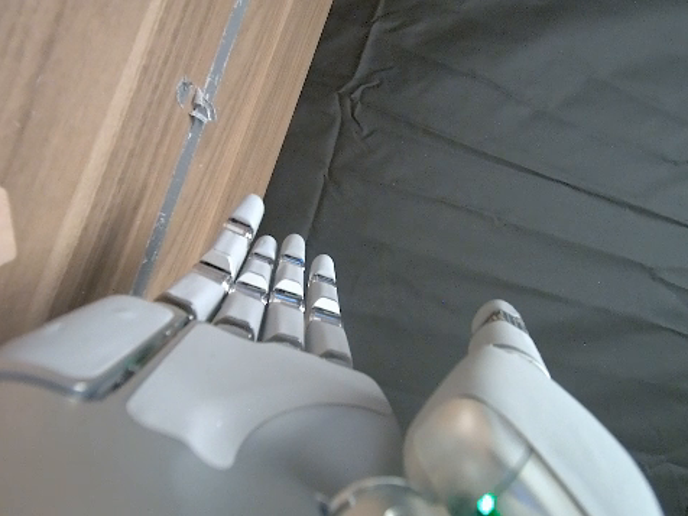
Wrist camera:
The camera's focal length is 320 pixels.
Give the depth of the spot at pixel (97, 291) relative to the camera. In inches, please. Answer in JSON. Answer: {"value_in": 7.3}
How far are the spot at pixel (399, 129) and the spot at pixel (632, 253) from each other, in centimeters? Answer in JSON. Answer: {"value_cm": 44.0}
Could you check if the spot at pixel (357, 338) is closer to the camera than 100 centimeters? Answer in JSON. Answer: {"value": true}
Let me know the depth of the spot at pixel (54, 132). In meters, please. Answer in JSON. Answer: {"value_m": 0.128}
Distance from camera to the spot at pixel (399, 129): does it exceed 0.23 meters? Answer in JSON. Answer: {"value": true}
